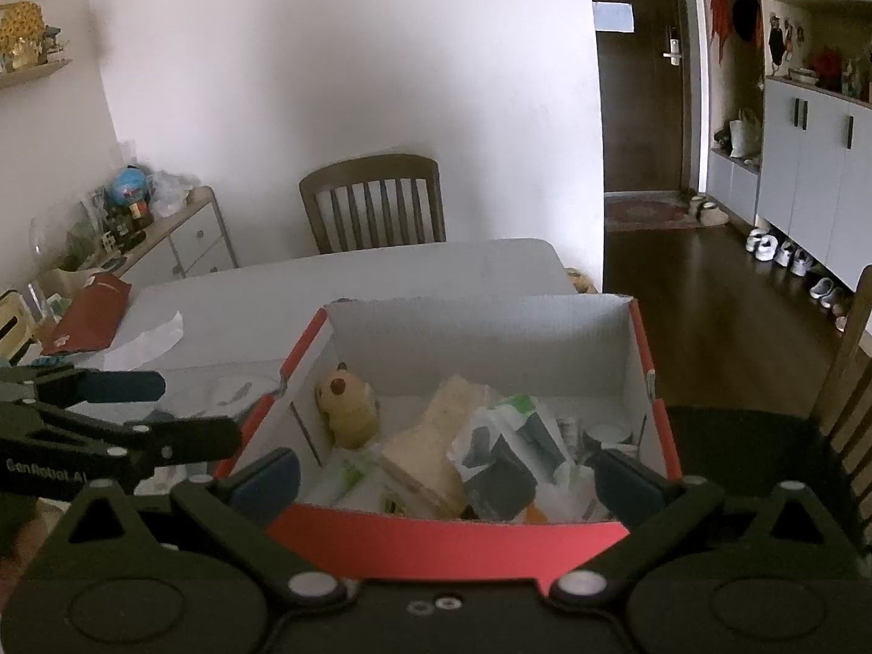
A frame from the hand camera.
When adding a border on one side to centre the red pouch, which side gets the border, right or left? Left.
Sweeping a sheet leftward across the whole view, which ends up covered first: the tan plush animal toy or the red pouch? The tan plush animal toy.
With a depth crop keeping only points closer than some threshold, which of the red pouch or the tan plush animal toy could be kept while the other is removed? The tan plush animal toy.
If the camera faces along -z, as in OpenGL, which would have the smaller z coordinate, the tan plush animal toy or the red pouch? The red pouch.
